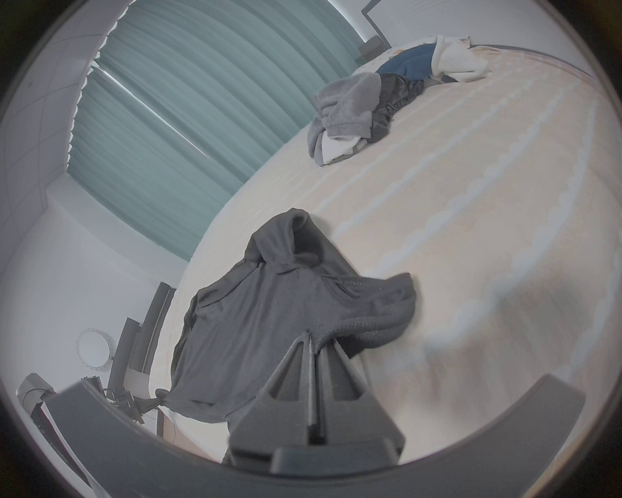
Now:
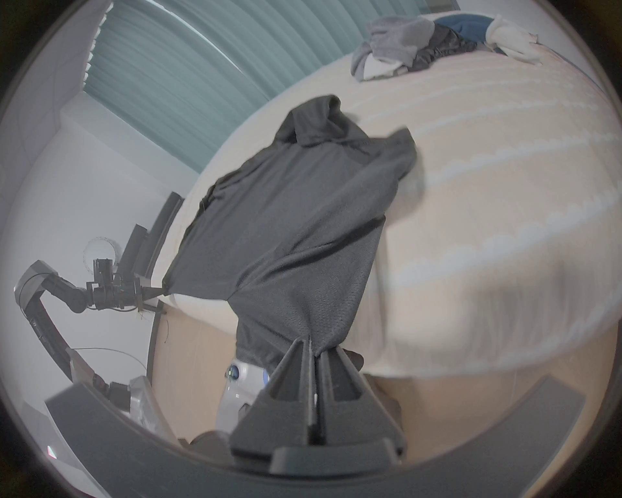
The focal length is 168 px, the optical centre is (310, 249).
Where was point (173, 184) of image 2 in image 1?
[161, 274]
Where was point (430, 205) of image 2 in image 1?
[441, 381]
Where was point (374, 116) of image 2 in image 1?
[348, 224]
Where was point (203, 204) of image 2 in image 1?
[188, 321]
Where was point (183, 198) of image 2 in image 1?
[173, 289]
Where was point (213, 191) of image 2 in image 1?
[195, 307]
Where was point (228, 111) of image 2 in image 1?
[206, 199]
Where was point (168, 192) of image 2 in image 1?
[157, 282]
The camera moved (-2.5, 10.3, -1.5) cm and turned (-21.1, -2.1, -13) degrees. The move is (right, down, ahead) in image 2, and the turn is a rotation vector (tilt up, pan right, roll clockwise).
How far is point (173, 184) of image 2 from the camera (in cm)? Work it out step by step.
Match in image 1: (161, 274)
Lens distortion: too large to triangulate
Estimated depth ≈ 189.9 cm
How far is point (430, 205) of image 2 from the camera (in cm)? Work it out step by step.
Match in image 1: (441, 381)
Lens distortion: too large to triangulate
Estimated depth ≈ 11.2 cm
